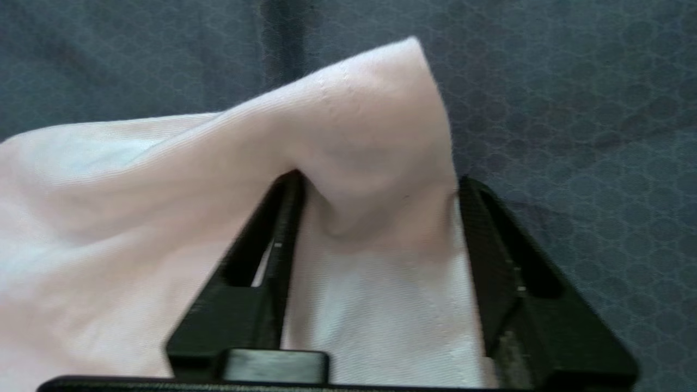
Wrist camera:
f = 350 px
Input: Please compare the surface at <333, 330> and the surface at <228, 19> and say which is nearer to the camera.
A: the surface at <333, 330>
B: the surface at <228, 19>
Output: A
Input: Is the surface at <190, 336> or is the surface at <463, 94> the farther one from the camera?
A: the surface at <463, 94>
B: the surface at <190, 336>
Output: A
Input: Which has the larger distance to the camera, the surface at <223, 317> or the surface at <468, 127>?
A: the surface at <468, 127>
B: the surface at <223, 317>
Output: A
